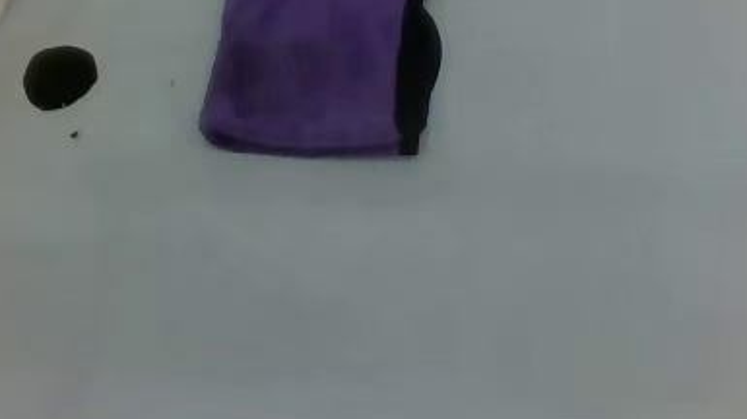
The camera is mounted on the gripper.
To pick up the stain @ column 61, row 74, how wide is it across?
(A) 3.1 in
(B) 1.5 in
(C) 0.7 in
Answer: (B)
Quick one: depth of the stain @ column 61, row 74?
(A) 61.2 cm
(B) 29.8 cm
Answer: (A)
